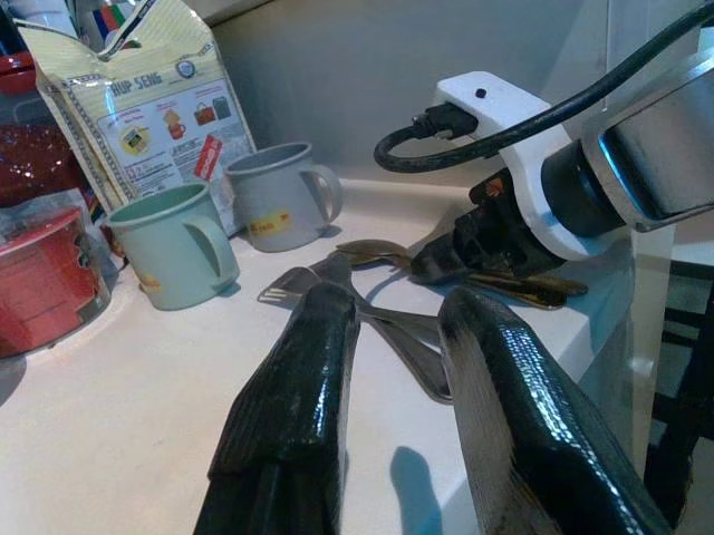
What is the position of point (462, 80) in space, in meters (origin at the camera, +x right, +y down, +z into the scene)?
(0.051, -0.093, 0.222)

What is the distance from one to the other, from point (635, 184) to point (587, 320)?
8.8cm

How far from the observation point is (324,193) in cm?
40.1

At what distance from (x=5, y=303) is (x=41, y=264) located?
0.119ft

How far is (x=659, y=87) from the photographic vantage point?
0.158 m

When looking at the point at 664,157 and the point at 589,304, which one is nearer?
the point at 664,157

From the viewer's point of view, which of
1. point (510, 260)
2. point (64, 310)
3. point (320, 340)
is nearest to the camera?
point (320, 340)

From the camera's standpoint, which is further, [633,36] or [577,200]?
[633,36]

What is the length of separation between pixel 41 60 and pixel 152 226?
0.173m

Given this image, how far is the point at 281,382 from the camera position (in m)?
0.065

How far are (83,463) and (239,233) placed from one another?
0.912 feet

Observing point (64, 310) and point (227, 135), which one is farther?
point (227, 135)

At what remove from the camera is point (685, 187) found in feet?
0.543

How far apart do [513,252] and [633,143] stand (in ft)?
0.259

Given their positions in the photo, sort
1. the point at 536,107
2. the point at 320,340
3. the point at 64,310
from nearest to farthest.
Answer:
the point at 320,340, the point at 536,107, the point at 64,310

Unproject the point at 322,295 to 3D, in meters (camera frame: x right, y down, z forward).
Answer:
(-0.007, 0.005, 0.087)

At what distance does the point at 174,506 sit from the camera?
19.4cm

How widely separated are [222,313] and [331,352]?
28.4cm

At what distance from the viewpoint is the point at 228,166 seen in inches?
16.38

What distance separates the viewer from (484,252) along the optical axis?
9.69 inches

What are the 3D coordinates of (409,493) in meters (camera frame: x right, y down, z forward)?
(0.020, 0.088, 0.175)

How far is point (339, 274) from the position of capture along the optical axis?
0.314 metres

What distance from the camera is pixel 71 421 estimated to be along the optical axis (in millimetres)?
263
